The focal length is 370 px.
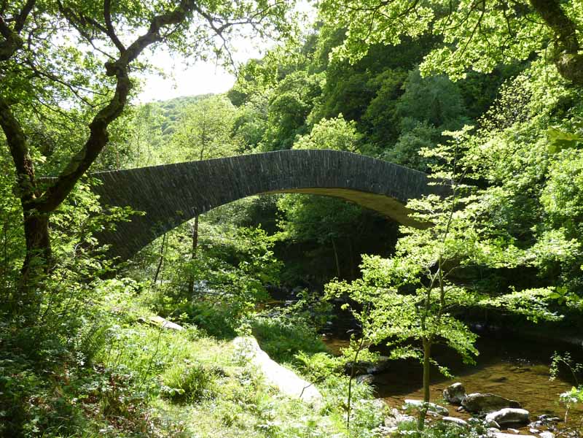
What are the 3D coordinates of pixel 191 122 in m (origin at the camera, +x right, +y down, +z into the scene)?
(-3.29, -3.17, 12.10)

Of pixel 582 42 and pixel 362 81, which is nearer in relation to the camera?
pixel 582 42

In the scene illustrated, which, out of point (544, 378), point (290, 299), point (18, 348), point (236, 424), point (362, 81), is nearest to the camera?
point (18, 348)

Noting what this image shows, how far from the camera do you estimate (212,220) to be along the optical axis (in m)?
12.1

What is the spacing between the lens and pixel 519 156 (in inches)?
368

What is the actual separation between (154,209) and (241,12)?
3647mm

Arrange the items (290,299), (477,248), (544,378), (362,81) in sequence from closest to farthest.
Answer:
(477,248)
(544,378)
(290,299)
(362,81)

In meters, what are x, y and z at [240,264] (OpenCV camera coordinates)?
(-1.05, 0.94, 7.64)

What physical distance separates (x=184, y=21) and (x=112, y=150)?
36.0 feet

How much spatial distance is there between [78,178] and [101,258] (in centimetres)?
321

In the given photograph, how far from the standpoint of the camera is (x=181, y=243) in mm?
9078

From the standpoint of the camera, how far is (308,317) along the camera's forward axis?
28.6ft

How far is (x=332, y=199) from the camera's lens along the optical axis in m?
15.0

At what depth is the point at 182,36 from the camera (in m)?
5.62

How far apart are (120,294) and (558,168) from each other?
8007 mm

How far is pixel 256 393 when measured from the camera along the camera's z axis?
368cm

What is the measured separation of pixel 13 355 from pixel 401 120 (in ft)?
53.7

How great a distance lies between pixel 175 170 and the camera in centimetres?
721

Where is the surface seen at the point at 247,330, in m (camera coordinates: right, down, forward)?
(-0.60, 1.52, 5.05)

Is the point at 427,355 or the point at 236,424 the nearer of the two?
the point at 236,424

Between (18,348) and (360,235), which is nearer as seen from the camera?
(18,348)

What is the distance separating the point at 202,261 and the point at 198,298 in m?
0.95

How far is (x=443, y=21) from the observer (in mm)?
4883
